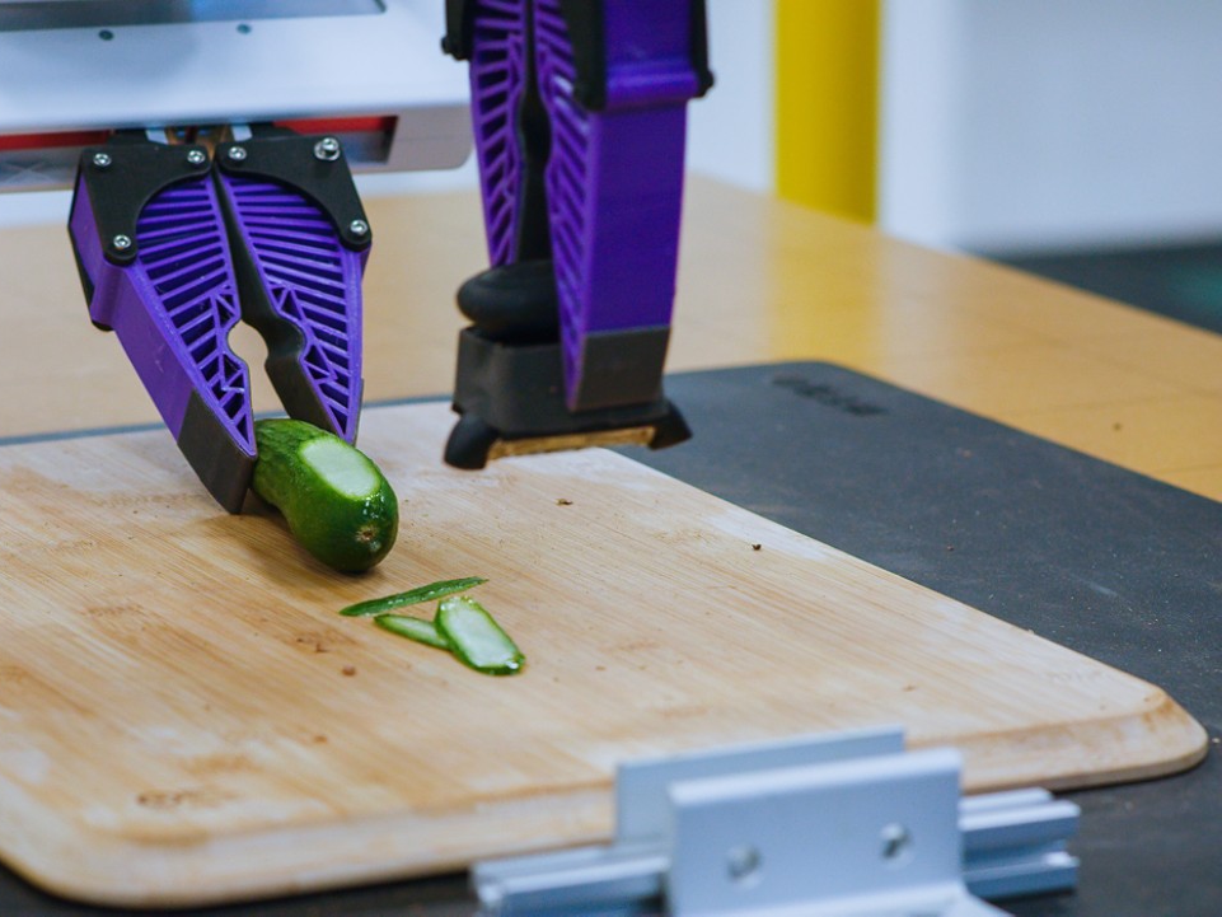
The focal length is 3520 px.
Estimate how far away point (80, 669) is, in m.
1.022
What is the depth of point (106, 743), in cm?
96.8
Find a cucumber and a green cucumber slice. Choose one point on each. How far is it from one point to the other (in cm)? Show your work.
Cucumber: at (326, 494), depth ≈ 108.9 cm
Green cucumber slice: at (412, 597), depth ≈ 107.7 cm
Offset in the image plane ≈ 4.1 cm
Depth offset = 108.9 − 107.7 = 1.2 cm
Distance = √(offset in the image plane² + depth offset²) = √(4.1² + 1.2²) = 4.3 cm
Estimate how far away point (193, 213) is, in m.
1.196
